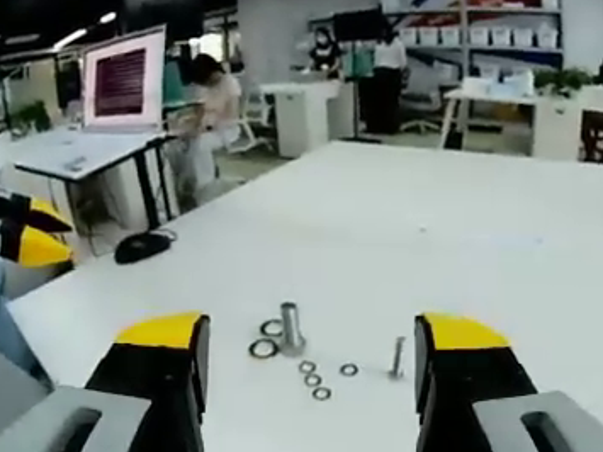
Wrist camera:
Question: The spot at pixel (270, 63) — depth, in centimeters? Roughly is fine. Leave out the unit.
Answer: 585

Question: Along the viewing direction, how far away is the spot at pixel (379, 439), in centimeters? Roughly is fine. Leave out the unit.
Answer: 28

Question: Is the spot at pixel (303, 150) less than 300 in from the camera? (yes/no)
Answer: yes

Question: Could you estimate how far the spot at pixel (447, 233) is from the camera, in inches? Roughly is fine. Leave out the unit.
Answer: 24

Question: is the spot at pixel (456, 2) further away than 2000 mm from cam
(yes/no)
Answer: yes

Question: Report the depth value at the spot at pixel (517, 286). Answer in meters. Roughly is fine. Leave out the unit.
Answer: 0.45

